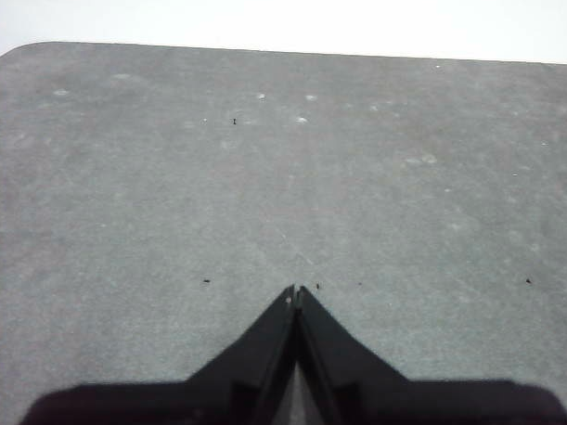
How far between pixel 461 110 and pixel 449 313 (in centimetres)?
35.5

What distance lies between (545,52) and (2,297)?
0.837 meters

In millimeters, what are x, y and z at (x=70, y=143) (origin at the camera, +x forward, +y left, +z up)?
(414, 205, 66)

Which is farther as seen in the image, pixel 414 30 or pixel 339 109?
pixel 414 30

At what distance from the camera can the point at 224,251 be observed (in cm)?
29.8

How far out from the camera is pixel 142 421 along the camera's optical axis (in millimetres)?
52

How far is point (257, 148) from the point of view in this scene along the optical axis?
0.426 m

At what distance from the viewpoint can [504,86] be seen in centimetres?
61.3

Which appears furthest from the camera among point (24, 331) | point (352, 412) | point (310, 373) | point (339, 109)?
point (339, 109)

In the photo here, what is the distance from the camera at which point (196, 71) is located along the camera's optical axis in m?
0.599

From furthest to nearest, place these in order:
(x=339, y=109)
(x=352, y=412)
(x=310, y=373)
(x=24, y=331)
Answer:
(x=339, y=109), (x=24, y=331), (x=310, y=373), (x=352, y=412)

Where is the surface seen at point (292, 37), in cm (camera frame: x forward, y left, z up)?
(69.2, -1.5, 28.6)

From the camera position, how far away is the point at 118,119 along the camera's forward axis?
46.2 centimetres

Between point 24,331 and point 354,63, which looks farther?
point 354,63

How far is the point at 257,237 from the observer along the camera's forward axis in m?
0.312

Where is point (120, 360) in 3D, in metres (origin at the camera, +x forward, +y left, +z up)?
(0.226, 0.086, -0.078)

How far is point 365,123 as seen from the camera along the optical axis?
0.487 meters

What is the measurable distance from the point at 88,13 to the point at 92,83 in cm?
19.6

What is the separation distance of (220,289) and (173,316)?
0.034 meters

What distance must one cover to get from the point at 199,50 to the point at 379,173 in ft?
1.392

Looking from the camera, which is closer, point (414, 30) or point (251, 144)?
point (251, 144)

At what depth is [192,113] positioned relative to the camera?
0.484 metres

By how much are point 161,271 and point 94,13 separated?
55.7 centimetres
